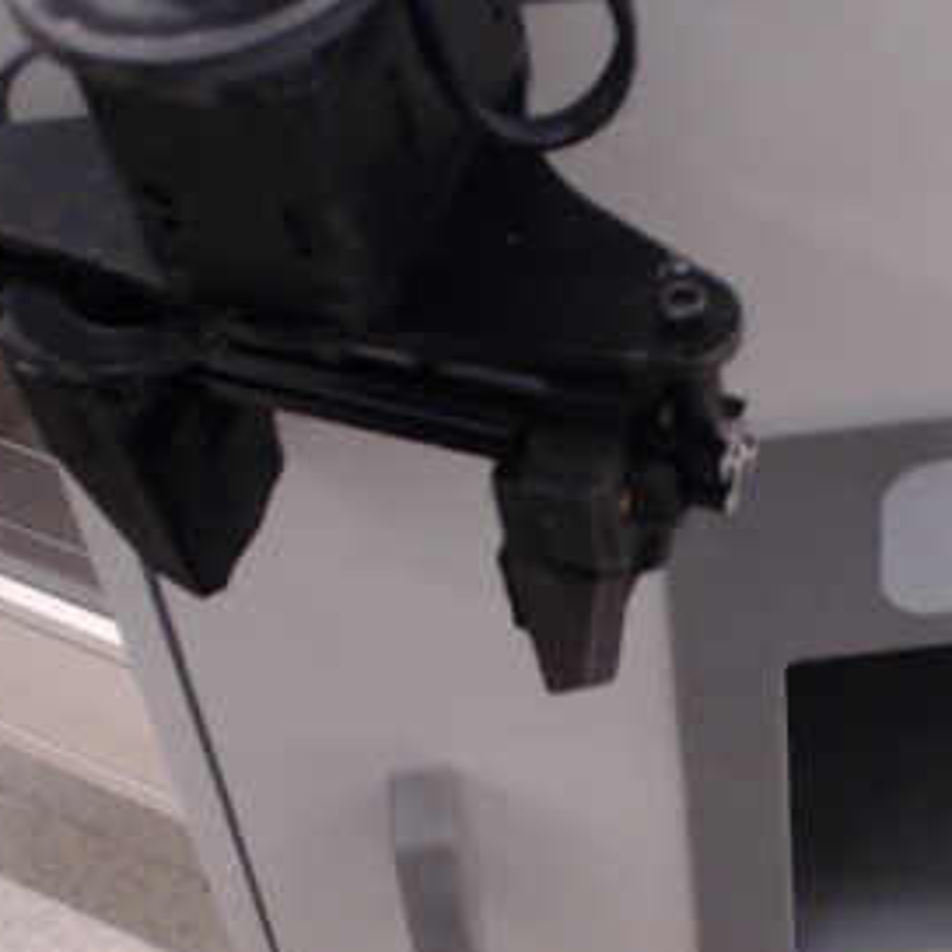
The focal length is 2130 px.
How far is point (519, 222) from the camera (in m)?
0.241
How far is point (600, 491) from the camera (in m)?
0.239
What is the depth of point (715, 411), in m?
0.242
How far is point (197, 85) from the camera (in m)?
0.196
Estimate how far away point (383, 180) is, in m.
0.223
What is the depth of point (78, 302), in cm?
25.7
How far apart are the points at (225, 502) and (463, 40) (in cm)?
8.5
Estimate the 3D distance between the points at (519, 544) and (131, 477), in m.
0.055
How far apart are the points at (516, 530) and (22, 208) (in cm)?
6.8
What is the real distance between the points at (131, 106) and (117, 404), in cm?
5.5
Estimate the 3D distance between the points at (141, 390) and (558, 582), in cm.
5.7
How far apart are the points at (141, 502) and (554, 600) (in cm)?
5.8
